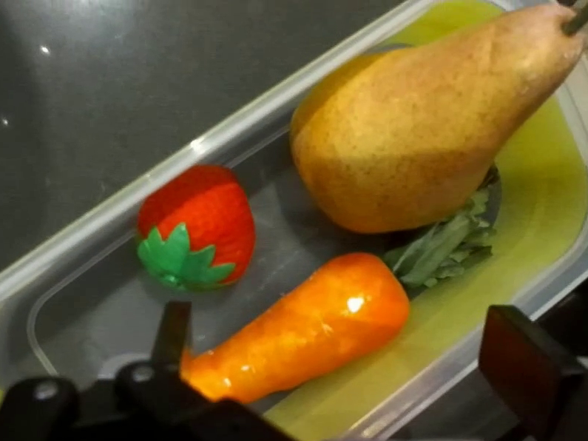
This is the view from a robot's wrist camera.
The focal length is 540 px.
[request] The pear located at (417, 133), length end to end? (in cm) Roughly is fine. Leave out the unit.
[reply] 8
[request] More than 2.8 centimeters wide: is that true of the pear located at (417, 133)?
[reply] Yes
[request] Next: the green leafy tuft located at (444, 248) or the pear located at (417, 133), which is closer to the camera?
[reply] pear
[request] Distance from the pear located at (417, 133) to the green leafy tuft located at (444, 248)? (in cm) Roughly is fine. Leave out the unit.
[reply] 7
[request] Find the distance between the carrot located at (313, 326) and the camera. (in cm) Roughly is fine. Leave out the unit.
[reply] 20
